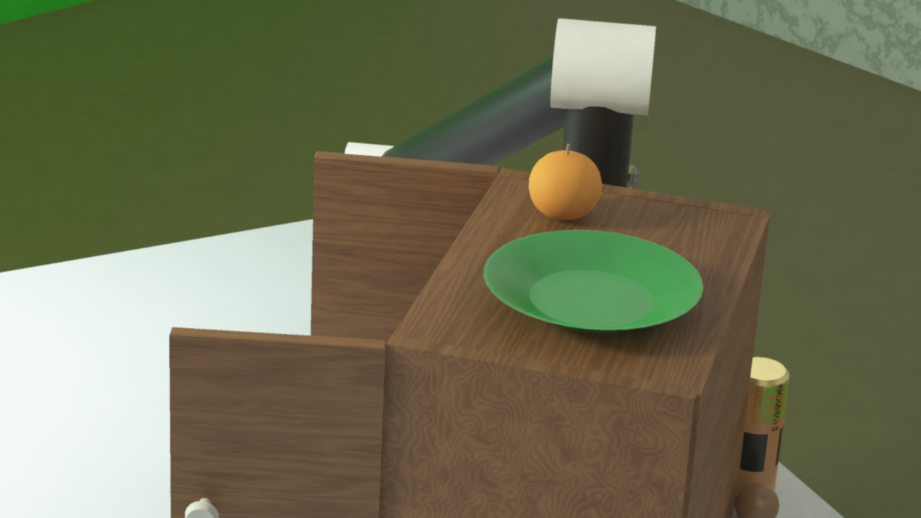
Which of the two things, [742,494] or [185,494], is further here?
[742,494]

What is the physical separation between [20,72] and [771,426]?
3.13 metres

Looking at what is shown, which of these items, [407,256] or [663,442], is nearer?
[663,442]

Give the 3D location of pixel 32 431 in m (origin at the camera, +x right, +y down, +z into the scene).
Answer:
(-0.428, 0.172, 2.319)

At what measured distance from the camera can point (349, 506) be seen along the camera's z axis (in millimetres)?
1923

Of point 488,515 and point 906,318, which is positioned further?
point 906,318

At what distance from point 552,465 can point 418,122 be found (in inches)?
121.07

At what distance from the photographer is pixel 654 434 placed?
5.997ft

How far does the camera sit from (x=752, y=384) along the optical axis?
2211mm

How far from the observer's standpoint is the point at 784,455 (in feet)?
12.31

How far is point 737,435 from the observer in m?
2.16

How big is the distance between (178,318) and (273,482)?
66.1 centimetres

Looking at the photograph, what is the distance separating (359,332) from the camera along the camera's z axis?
2.26 m

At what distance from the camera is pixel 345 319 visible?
225.7cm

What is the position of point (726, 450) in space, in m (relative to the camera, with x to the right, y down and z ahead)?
(0.239, 0.172, 2.082)

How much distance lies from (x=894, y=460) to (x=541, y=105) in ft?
5.60

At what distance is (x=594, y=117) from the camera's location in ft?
7.20

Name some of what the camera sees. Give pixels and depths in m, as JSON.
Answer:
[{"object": "ball", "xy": [757, 501], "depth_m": 2.201}]
